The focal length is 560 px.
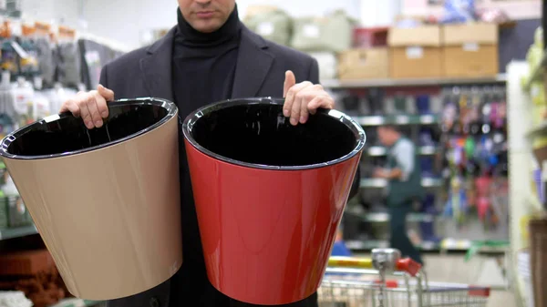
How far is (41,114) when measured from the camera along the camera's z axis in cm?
273

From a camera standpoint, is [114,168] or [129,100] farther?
[129,100]

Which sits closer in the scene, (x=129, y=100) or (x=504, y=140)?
(x=129, y=100)

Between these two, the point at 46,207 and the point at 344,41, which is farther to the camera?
the point at 344,41

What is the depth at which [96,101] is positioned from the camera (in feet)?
2.97

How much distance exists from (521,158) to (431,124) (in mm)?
2425

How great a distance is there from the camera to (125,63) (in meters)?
1.24

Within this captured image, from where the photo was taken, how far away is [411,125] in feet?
24.5

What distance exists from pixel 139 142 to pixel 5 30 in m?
2.30

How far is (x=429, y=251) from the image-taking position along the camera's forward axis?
7.45 meters

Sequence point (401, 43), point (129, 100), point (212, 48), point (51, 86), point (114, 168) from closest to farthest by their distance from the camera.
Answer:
point (114, 168), point (129, 100), point (212, 48), point (51, 86), point (401, 43)

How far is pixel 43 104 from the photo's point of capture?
2.72 meters

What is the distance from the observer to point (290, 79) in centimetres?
99

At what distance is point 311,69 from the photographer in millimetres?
1242

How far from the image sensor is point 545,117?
10.9 feet

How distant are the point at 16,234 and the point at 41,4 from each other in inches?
81.0

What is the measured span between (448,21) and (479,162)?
1.83 m

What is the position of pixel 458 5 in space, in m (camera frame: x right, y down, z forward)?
(2.35, -1.89, 7.08)

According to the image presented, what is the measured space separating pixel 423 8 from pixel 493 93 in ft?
5.36

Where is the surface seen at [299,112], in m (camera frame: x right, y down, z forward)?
(0.04, -0.06, 0.88)

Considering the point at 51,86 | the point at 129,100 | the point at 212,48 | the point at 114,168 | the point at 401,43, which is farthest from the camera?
the point at 401,43

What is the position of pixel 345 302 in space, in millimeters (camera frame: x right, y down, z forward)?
(288, 602, 2242)

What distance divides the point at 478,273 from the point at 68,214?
5439mm
